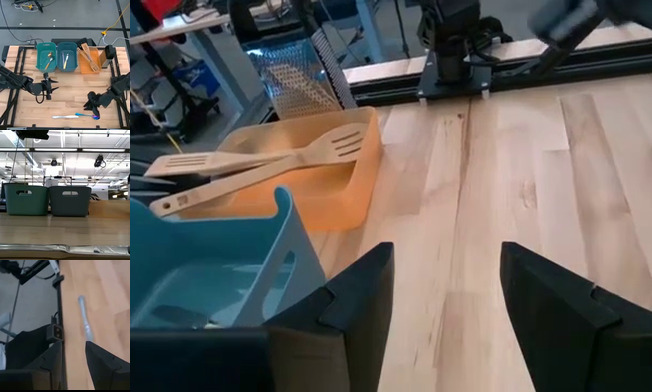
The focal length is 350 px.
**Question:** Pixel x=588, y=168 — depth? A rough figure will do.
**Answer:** 408 millimetres

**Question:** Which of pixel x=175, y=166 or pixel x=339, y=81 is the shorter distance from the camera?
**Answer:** Pixel x=175, y=166

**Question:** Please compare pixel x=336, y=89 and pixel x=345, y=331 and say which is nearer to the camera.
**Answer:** Pixel x=345, y=331

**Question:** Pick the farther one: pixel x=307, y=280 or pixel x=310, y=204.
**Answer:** Pixel x=310, y=204

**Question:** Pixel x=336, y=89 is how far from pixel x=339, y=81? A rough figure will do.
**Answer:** 16 millimetres

